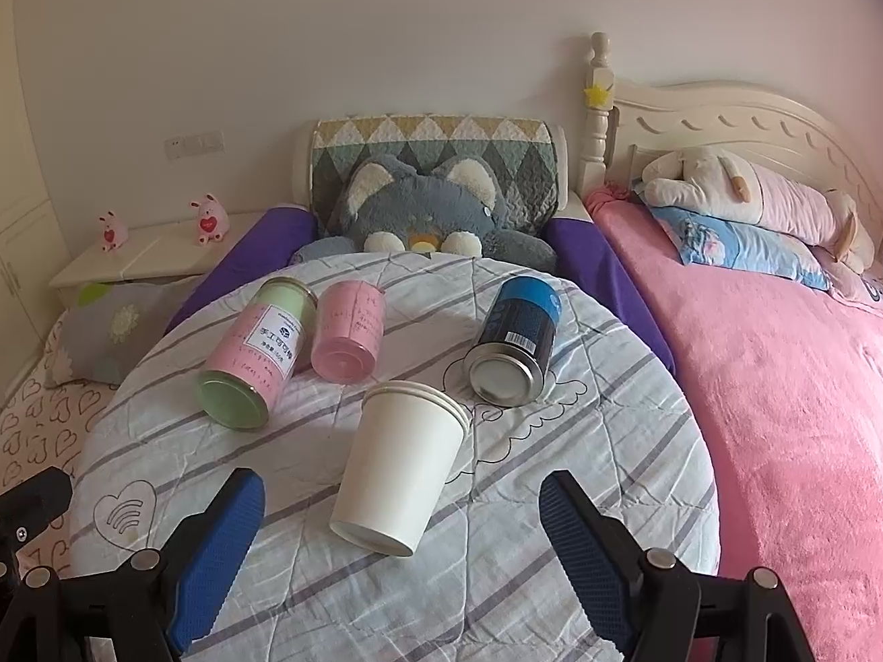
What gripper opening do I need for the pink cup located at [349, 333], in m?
About 0.05 metres.
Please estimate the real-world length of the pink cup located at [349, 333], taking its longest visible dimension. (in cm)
I'd put the pink cup located at [349, 333] at 9 centimetres.
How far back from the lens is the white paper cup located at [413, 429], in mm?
Around 241 millimetres.
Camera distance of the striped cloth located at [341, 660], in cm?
Maybe 19 centimetres.
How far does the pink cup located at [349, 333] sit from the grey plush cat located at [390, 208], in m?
Roughly 0.70 metres in a straight line.
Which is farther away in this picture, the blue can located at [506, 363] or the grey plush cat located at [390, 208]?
the grey plush cat
